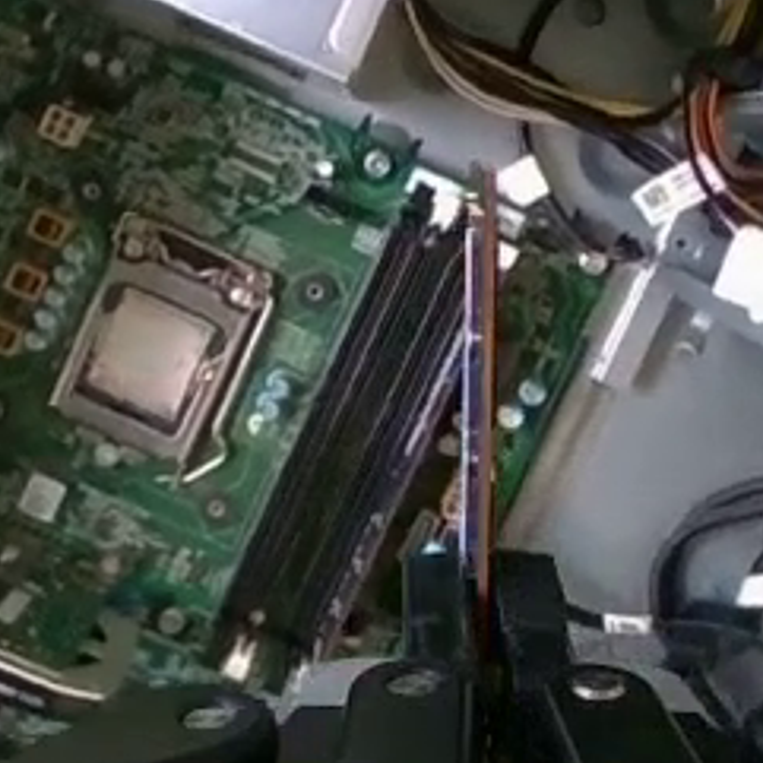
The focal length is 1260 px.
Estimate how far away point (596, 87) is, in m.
0.390
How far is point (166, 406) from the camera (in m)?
0.383
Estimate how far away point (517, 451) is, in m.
0.391
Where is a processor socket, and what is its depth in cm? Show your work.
Pixel: (175, 315)
Edges: (128, 444), (205, 243)
Size in pixels = √((205 − 128)² + (444 − 243)²) = 215 px
Real size ≈ 6.6 cm
Depth = focal length × real size / size in pixels = 1260 × 6.6 / 215 = 38.7 cm
